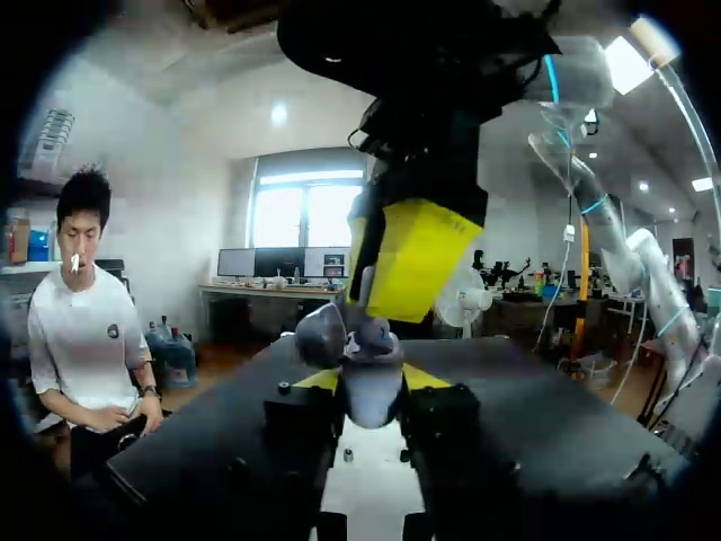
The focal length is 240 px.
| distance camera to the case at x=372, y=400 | 0.09m |
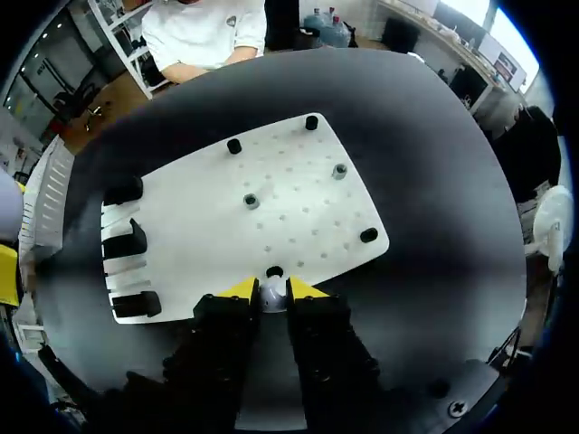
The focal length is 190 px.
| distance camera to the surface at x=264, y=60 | 0.24m |
